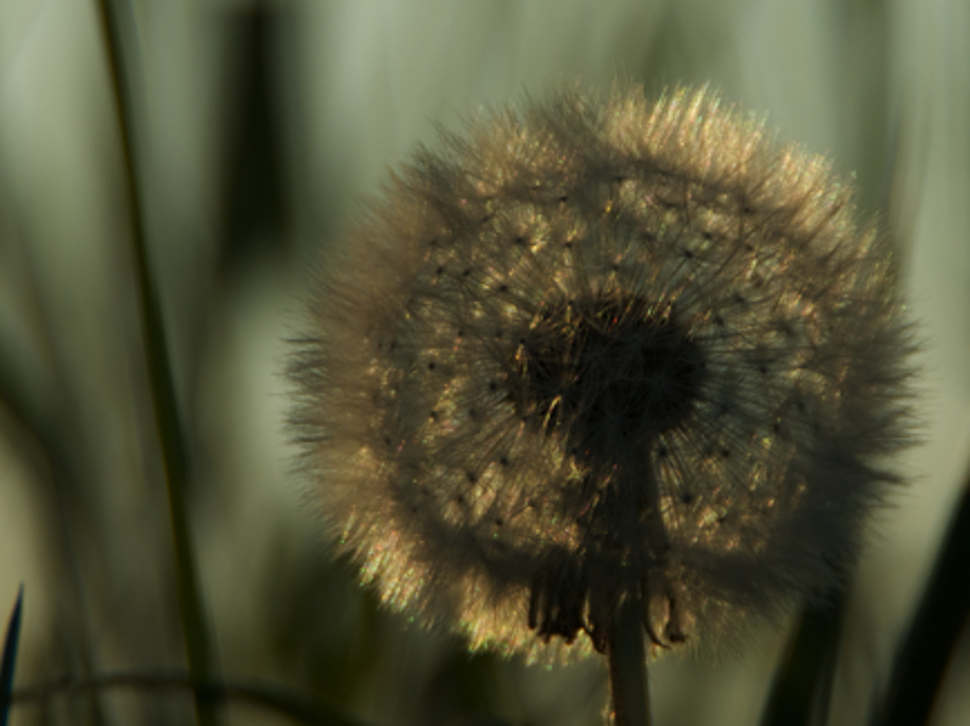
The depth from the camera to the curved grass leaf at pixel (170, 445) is 165 mm.
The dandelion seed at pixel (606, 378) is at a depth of 165 mm.
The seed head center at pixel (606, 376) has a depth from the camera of 165 mm.
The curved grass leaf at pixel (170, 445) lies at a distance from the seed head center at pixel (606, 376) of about 35 mm.
